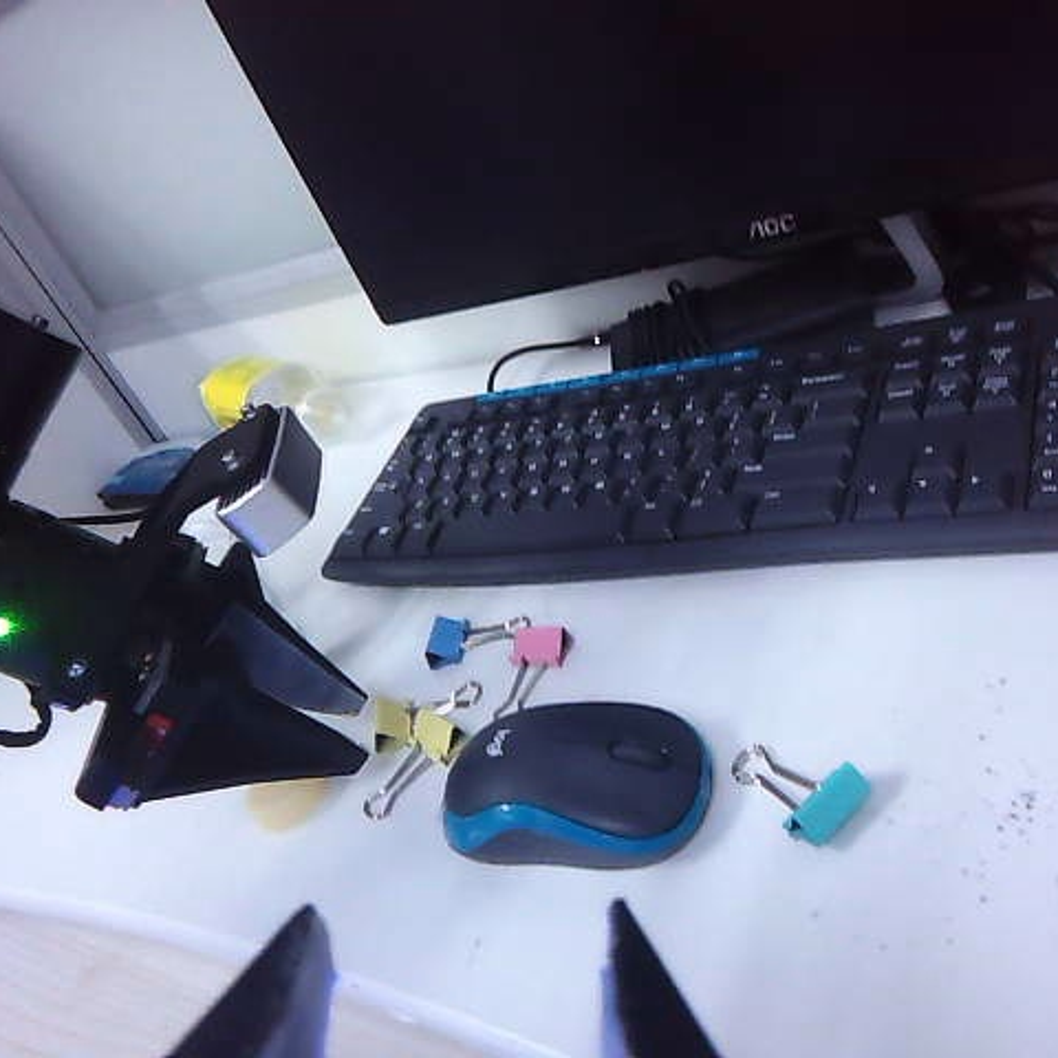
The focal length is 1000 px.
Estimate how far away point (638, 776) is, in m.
0.326
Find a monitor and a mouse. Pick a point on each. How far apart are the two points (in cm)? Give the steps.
Monitor: at (492, 153), depth: about 51.7 cm
Mouse: at (576, 783), depth: about 32.8 cm
Difference across the image: about 27.9 cm
Depth difference = 51.7 - 32.8 = 18.9 cm
Total distance = sqrt(difference across the image^2 + depth difference^2) = sqrt(27.9^2 + 18.9^2) = 33.7 cm
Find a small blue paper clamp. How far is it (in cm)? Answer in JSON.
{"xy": [834, 799], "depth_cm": 30.6}
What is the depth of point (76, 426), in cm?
95.6
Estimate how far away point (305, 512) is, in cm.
33.1
